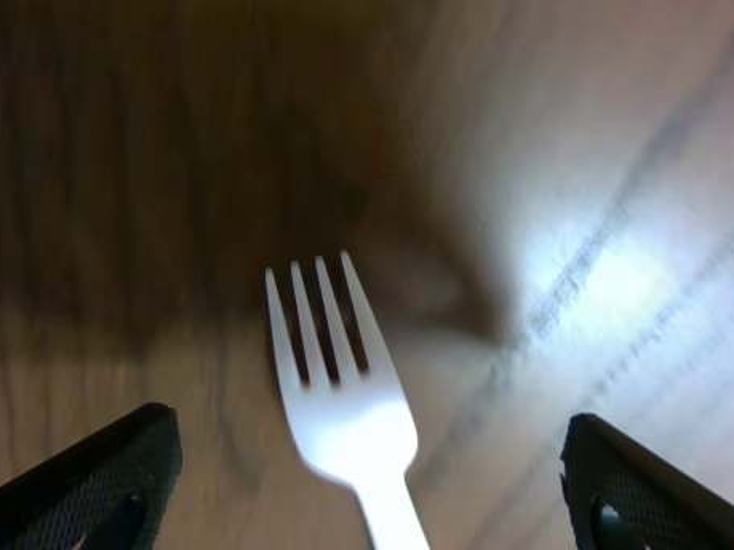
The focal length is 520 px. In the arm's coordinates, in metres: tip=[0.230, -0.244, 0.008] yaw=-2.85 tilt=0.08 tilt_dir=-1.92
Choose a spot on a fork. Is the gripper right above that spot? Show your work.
Fork: at (349, 416)
Where the gripper would land: (363, 385)
Gap right in the picture ≈ -0.004 m
Gap up in the picture ≈ -0.008 m
Picture right, in the arm's axes = (cos(yaw), sin(yaw)) = (cos(-2.85), sin(-2.85)) = (-0.958, -0.287)
Picture up, in the arm's axes = (-sin(yaw), cos(yaw)) = (0.287, -0.958)
Move = gap right * picture right + gap up * picture up = -0.004 * (-0.958, -0.287) + (-0.008) * (0.287, -0.958) = (0.002, 0.009) m
Target = tip + move = (0.230, -0.244) + (0.002, 0.009) = (0.232, -0.235) m
Length of the move = sqrt(0.002^2 + 0.009^2) = 0.009 m
Lined up (within 0.02 m)? 0.009 < 0.02, so yes
